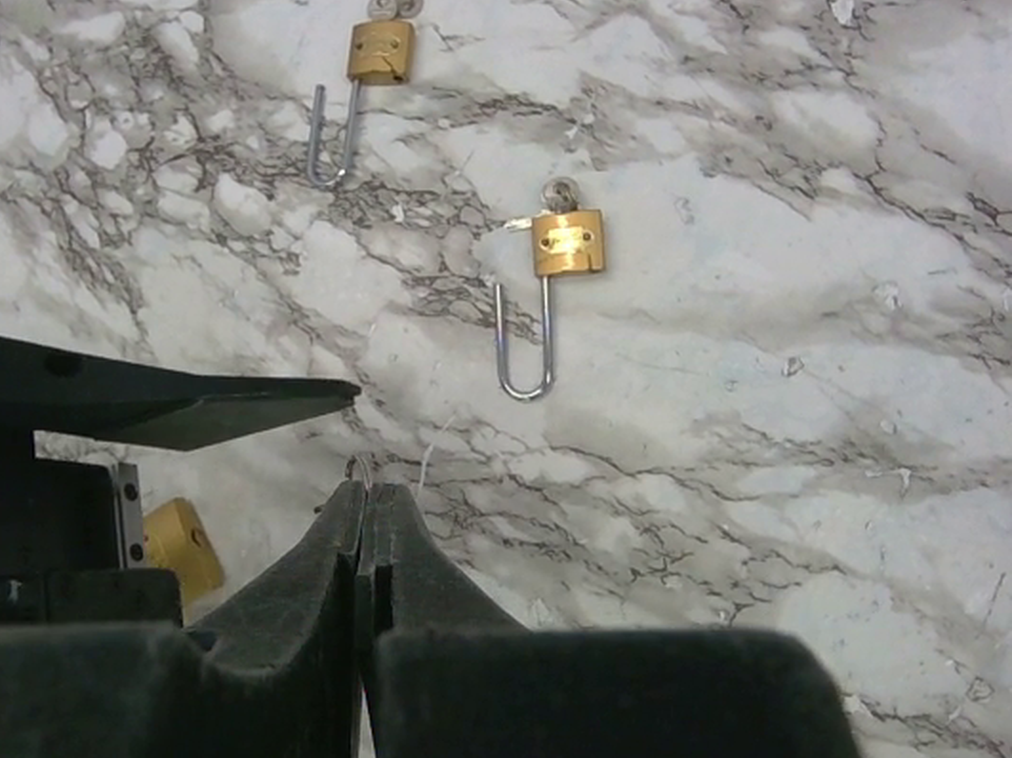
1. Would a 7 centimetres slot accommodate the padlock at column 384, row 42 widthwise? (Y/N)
Y
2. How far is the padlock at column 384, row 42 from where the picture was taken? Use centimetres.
Around 35.2 centimetres
